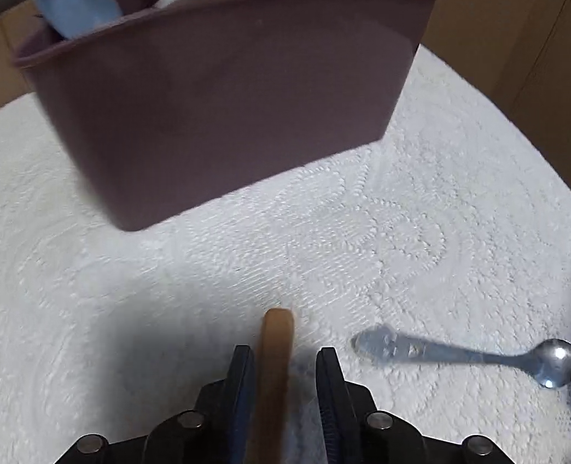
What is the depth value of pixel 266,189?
0.18 meters
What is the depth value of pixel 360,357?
0.13 meters
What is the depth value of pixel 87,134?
0.10 meters
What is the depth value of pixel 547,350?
0.14 meters
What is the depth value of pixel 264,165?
0.17 meters
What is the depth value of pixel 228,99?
0.12 meters
